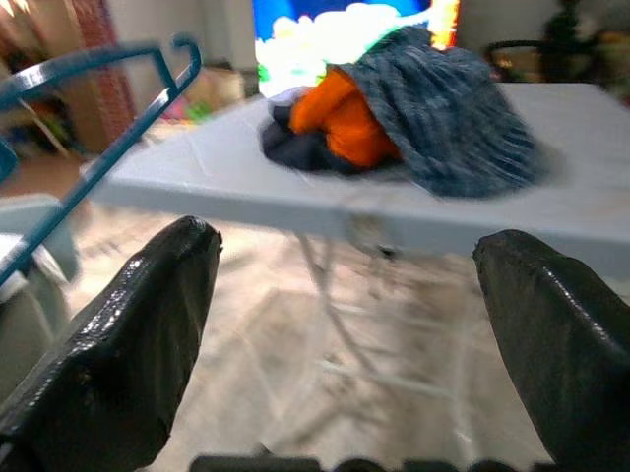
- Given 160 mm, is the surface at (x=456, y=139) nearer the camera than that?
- no
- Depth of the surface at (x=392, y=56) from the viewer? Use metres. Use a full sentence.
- The surface at (x=392, y=56) is at a depth of 0.430 m.
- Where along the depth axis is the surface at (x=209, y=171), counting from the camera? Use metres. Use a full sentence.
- From the lens, the surface at (x=209, y=171) is about 0.481 m away.
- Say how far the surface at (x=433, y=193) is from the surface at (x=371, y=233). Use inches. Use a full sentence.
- The direct distance between the surface at (x=433, y=193) and the surface at (x=371, y=233) works out to 3.1 in.
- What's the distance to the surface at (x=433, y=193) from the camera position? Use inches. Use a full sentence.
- The surface at (x=433, y=193) sits 15.8 in from the camera.
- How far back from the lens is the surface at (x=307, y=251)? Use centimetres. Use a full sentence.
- The depth of the surface at (x=307, y=251) is 85.6 cm.
